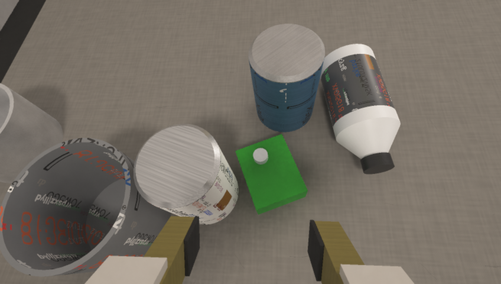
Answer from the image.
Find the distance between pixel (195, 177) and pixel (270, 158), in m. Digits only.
0.108

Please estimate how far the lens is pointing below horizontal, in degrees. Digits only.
65

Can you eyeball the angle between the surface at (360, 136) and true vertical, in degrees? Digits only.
39

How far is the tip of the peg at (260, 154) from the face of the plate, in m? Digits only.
0.009

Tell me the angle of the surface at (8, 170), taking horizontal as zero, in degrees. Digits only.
88

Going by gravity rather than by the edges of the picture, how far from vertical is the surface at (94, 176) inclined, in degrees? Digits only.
3

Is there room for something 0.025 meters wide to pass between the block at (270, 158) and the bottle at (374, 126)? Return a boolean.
true

